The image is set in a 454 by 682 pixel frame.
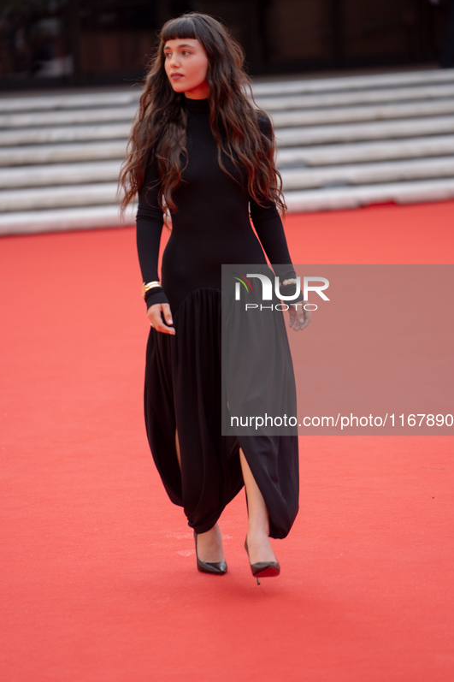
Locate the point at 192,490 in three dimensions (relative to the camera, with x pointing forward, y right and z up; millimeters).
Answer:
(5451, -108, -471)

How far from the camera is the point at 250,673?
4.47m

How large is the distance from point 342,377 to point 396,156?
42.5ft

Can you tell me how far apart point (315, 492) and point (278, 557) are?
1006 mm

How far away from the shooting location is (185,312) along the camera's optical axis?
5.34m

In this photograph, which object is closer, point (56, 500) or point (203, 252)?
point (203, 252)

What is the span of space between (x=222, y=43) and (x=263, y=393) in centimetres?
108

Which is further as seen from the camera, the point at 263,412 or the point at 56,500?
the point at 56,500

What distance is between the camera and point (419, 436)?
26.5ft

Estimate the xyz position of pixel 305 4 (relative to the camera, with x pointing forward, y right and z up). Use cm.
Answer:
(2942, 134, 570)

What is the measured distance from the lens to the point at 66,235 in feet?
63.8

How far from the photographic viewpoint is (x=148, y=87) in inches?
216

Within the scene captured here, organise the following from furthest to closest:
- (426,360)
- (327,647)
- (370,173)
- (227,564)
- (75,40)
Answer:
(75,40), (370,173), (426,360), (227,564), (327,647)

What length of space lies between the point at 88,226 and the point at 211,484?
14.7 meters

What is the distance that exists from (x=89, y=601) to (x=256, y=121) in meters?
1.57

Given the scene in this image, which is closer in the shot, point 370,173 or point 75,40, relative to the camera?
point 370,173

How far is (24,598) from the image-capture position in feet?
17.7

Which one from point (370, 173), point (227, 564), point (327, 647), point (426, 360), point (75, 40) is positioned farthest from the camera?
point (75, 40)

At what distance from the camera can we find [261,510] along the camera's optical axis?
5244 mm

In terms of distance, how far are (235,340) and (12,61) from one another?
24359mm

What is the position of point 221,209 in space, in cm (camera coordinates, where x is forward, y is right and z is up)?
(528, -2, 40)

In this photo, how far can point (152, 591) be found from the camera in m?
5.46

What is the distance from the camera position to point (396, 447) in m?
7.77
